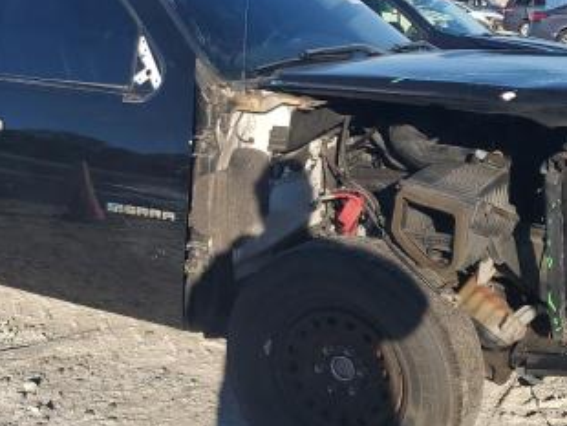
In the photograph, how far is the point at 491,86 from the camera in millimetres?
2980

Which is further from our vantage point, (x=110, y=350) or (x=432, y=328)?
(x=110, y=350)

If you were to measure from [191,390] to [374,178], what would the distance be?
1236mm

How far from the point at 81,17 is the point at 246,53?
687 mm

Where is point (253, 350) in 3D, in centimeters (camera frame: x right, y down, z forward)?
(-11, 49, 338)

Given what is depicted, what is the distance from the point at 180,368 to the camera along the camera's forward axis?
4.30 m

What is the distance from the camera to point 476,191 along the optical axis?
3232mm

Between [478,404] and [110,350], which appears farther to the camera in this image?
[110,350]

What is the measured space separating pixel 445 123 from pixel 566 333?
912 millimetres

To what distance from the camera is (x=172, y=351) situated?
4486mm

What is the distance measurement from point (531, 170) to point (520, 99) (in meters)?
0.81

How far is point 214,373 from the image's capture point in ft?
14.0

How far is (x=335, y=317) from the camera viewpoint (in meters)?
3.23

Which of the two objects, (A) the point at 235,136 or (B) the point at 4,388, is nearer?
(A) the point at 235,136

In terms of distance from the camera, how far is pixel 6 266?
396cm

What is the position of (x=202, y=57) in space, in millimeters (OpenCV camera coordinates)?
(-299, -570, 3416)

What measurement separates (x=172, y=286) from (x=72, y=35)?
3.56ft

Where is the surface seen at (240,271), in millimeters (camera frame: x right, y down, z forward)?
(-166, 224, 3592)

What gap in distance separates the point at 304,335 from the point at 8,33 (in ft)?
5.81

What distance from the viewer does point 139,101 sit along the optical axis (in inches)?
136

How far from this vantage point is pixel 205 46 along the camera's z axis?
3472mm
